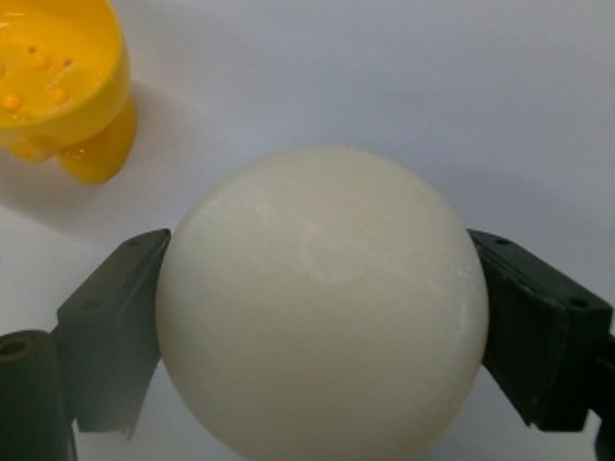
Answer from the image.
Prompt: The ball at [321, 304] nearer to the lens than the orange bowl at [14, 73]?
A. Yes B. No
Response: A

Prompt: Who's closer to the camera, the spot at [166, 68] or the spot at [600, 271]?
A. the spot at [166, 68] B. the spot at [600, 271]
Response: B

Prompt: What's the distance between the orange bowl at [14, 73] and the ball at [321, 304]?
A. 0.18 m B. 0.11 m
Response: A

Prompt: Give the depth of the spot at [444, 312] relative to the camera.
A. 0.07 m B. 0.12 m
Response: A

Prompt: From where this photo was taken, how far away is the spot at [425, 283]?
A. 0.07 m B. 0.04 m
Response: A

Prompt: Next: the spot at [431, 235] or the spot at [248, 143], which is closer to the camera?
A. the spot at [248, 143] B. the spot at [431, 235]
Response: B

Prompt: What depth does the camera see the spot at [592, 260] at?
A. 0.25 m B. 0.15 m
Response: B

